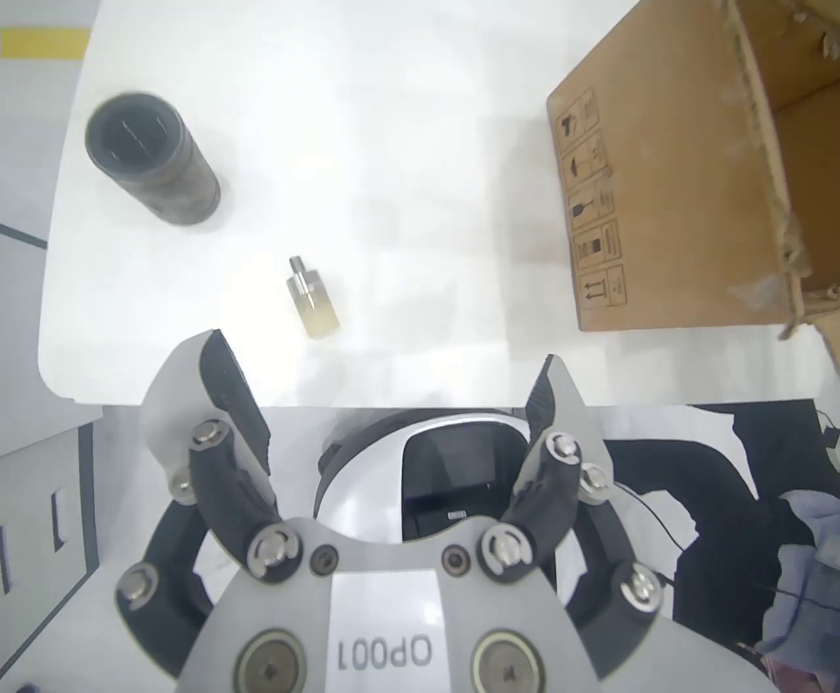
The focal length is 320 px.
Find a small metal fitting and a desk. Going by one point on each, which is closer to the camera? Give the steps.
Small metal fitting: pixel (315, 302), depth: about 22.9 cm
Desk: pixel (393, 131), depth: about 26.2 cm
Compare the depths: 22.9 < 26.2
Closer: small metal fitting
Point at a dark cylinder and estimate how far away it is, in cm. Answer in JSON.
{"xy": [152, 168], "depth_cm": 15.6}
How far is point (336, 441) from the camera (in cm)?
82.6
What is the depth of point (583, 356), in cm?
30.5
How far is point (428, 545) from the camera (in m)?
0.06
